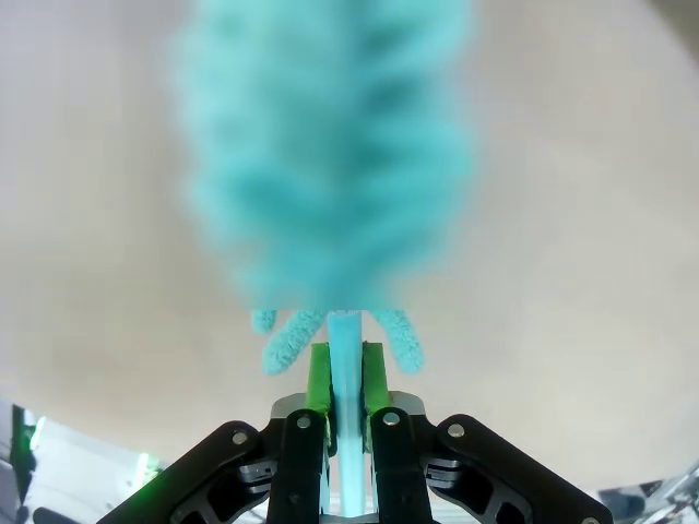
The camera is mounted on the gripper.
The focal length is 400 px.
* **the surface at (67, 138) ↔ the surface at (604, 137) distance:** 10 inches
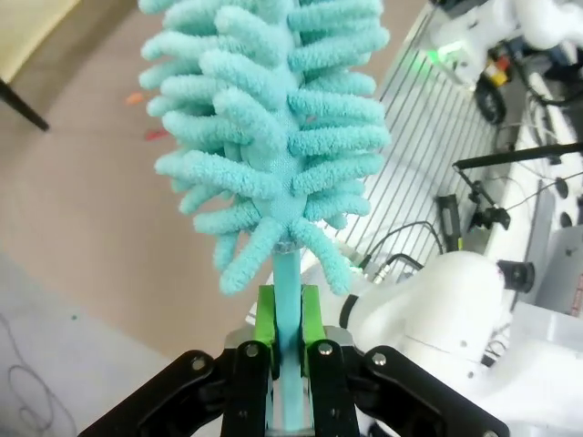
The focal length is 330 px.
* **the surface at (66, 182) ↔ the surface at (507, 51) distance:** 42 inches
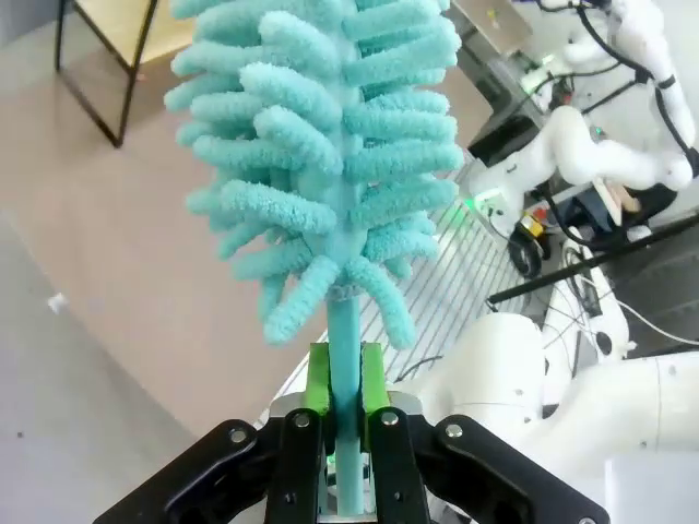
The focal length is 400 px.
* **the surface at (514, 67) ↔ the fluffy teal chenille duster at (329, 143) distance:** 91 inches
